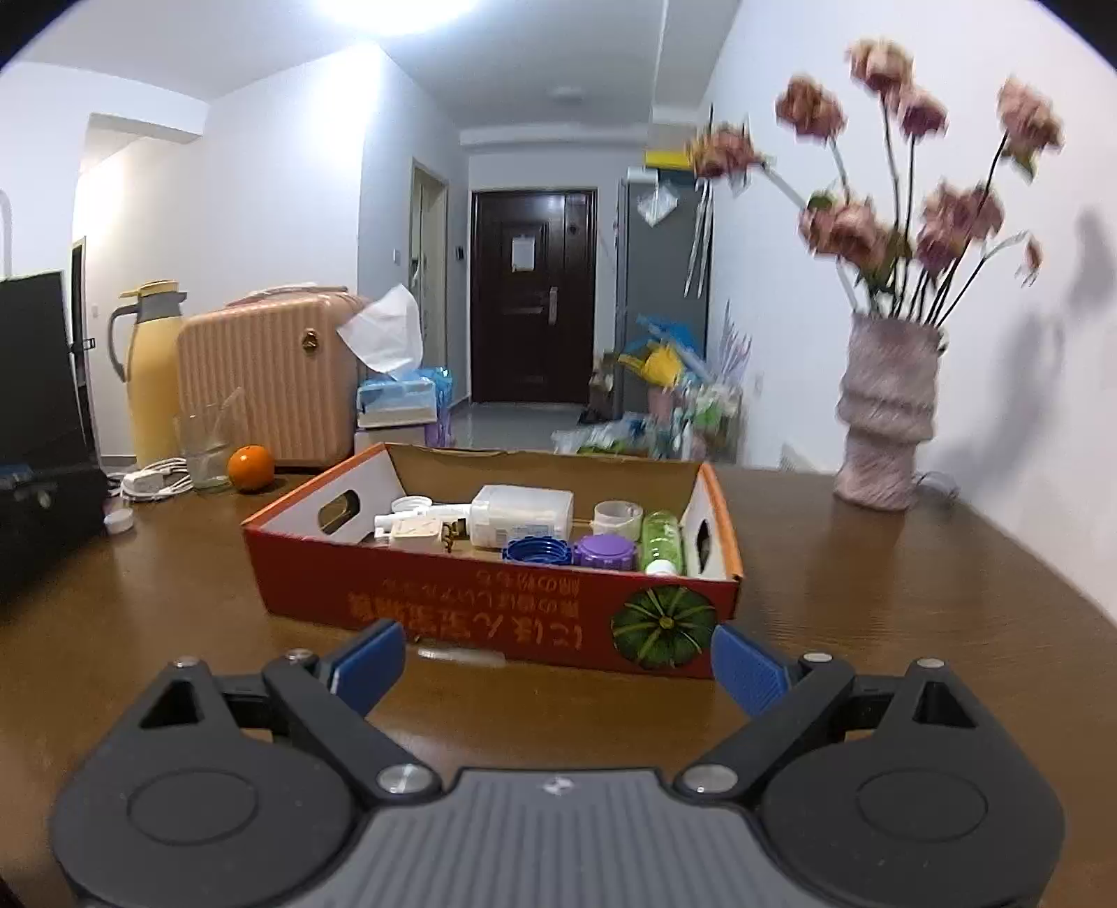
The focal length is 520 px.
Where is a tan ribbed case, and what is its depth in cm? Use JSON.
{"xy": [273, 345], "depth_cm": 57.7}
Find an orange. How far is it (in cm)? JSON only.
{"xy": [253, 464], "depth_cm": 56.5}
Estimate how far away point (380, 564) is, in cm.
29.6
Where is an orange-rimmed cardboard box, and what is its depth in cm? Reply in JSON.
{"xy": [320, 566], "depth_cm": 30.7}
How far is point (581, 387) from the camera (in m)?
4.822
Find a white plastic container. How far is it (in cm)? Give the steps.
Position in the image: (506, 512)
Edges: (469, 515), (571, 521)
Size in the image = √((571 - 469)² + (521 - 515)²) = 102 px
True size ≈ 8.7 cm
Depth = focal length × true size / size in the image = 520 × 8.7 / 102 = 44.4 cm
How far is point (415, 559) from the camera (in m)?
0.290
